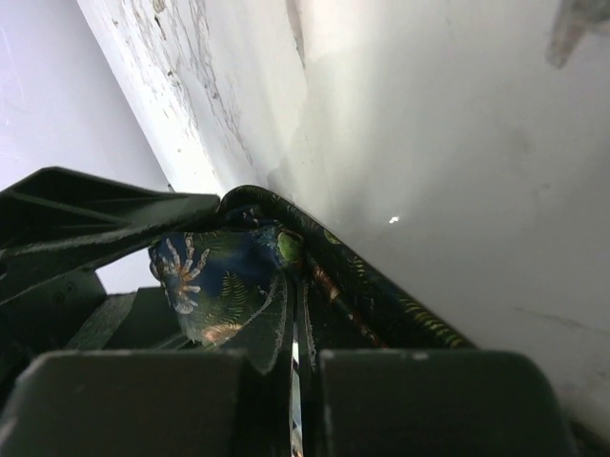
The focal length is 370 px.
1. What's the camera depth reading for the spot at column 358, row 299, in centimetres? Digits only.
11.1
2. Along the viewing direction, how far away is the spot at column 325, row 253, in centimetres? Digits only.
12.2
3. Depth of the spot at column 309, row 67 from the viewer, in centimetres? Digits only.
8.0
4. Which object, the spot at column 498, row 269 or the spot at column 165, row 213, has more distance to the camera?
spot at column 165, row 213
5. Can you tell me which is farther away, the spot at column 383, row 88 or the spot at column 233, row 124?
spot at column 233, row 124
